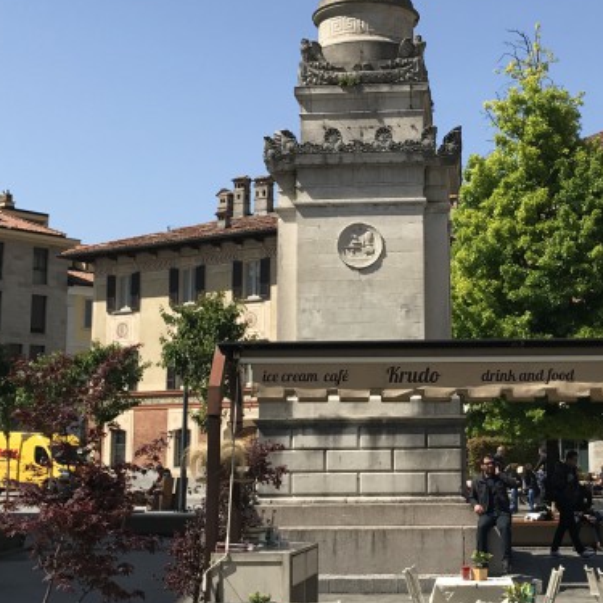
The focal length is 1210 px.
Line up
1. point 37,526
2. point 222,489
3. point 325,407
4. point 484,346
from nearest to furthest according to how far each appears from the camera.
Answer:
point 37,526
point 484,346
point 222,489
point 325,407

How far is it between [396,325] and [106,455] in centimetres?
4760

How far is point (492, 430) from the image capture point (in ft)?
103

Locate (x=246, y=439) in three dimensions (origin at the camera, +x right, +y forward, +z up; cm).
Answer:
(-85, 1913, -216)

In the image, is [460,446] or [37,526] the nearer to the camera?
[37,526]

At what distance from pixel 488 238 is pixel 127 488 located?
81.4 ft

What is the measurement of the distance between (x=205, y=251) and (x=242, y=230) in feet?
11.3

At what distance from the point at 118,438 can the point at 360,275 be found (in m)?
46.3

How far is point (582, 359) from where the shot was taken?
1171cm

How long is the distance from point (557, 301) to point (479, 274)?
2.56m

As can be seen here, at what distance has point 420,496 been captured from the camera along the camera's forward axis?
17.5 m

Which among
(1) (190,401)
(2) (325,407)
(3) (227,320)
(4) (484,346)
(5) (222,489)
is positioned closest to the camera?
(4) (484,346)

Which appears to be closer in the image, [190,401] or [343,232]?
[343,232]

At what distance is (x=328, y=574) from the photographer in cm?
1675

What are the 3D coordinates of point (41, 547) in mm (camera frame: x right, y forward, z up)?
(-1910, 9156, -1809)

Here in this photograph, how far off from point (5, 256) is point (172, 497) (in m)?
42.1

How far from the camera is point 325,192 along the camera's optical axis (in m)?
18.4

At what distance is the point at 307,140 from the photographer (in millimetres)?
18838

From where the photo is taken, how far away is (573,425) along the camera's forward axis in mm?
30503

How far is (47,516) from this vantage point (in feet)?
29.5

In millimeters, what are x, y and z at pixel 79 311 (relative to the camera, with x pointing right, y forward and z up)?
(-13930, 77660, -582)

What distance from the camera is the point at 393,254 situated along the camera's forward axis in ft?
59.7

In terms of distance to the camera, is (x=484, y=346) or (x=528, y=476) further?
(x=528, y=476)
